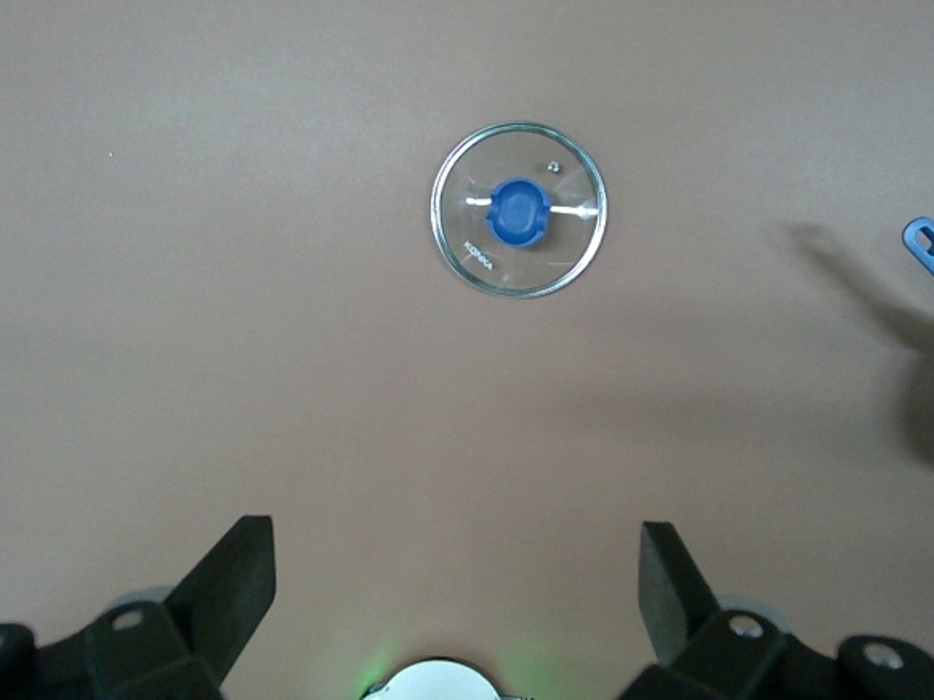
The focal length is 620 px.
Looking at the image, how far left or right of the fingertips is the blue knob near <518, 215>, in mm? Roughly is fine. right 29 mm
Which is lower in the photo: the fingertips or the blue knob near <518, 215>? the fingertips
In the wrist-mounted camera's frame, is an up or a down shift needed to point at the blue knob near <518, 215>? up
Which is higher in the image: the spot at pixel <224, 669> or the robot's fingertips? the robot's fingertips
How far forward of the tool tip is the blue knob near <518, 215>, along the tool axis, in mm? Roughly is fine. around 407 mm
